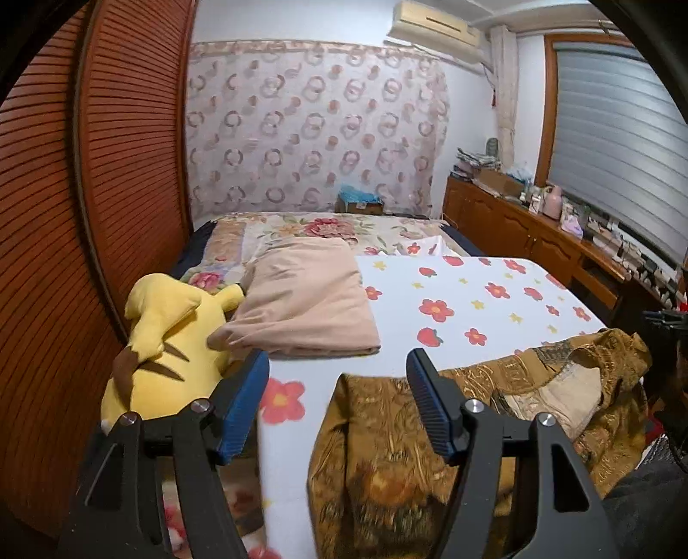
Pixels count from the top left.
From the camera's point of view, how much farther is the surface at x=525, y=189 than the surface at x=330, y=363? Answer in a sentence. My estimate is 4.2ft.
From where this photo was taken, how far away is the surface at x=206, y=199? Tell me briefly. Roughly 6.1ft.
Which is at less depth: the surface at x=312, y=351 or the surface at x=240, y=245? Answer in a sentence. It's the surface at x=312, y=351.
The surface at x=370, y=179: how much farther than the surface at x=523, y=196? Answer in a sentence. The surface at x=370, y=179 is 1.7ft farther back.
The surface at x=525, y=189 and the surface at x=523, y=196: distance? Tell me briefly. Roughly 0.4ft.
